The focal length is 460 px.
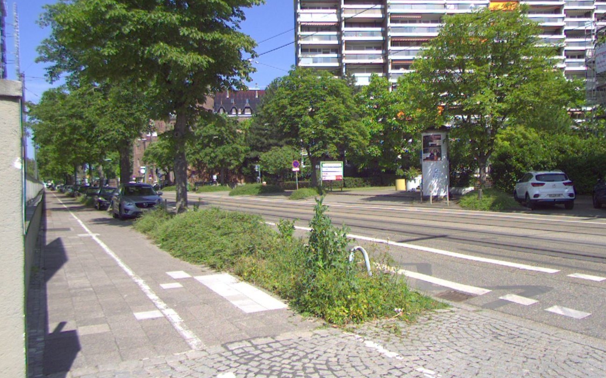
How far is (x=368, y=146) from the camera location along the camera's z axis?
48068mm

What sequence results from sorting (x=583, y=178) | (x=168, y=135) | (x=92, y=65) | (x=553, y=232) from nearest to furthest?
(x=553, y=232) < (x=168, y=135) < (x=92, y=65) < (x=583, y=178)

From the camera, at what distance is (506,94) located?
73.4ft

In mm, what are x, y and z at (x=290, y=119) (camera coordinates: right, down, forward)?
(-1001, -5541, 38308)

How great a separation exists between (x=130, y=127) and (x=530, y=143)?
75.5 feet

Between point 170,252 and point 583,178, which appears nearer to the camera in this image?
point 170,252

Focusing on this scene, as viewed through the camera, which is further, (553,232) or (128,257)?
(553,232)

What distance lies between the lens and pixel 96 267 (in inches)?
316

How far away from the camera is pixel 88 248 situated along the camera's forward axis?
10472 millimetres

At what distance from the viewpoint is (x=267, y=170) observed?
66248mm

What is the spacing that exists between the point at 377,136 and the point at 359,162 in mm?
9926

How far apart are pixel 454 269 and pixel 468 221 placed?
21.7 ft

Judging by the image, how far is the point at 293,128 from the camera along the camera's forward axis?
140ft

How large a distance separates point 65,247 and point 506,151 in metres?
25.5

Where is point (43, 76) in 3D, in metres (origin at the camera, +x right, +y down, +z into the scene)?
(-13.45, -5.64, 24.40)

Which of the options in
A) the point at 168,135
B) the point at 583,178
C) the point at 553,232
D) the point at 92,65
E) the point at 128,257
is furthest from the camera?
the point at 583,178

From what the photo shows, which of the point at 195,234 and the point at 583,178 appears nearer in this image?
the point at 195,234

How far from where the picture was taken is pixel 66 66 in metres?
26.1

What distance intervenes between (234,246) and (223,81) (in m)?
6.86

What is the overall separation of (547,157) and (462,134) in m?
5.77

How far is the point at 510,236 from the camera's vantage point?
10.5 meters

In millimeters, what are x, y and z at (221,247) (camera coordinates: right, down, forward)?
(-1515, 1047, 8671)

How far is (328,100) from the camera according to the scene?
3755 centimetres
